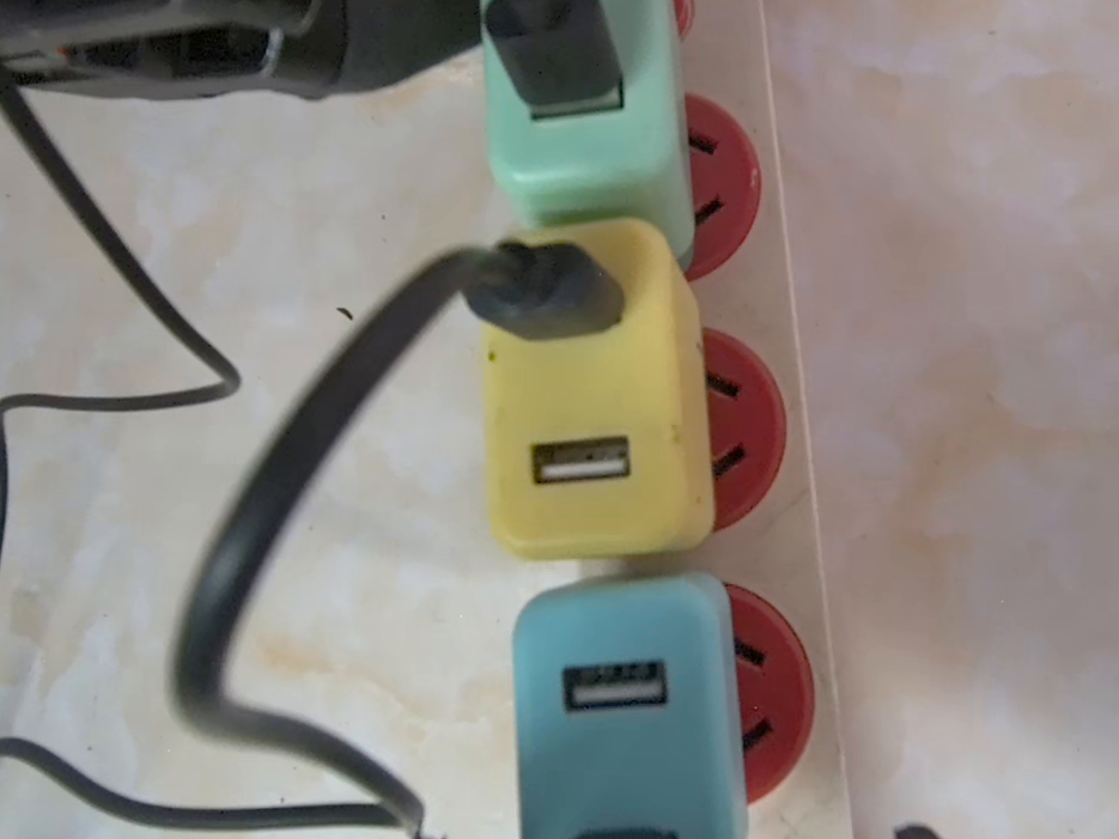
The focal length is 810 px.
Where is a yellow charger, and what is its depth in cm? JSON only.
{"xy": [598, 480], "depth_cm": 10.1}
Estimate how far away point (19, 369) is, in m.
0.200
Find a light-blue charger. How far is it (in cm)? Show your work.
Pixel: (622, 645)
Opposite edges: (519, 777), (742, 765)
Size in the image = sqrt((742 - 519)^2 + (777 - 765)^2) = 223 px
Physical size ≈ 2.7 cm
Distance from the camera = focal length * physical size / size in the image = 810 * 2.7 / 223 = 9.8 cm
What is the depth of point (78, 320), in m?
0.200
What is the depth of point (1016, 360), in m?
0.179
